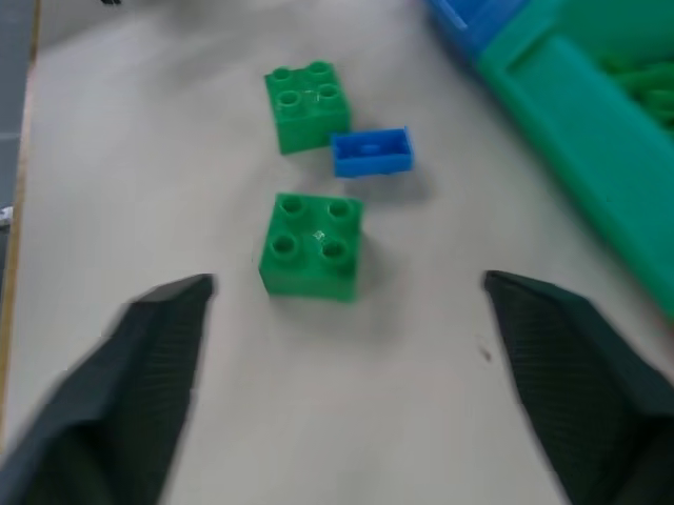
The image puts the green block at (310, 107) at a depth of 17 cm.
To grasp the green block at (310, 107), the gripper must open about 3 cm.
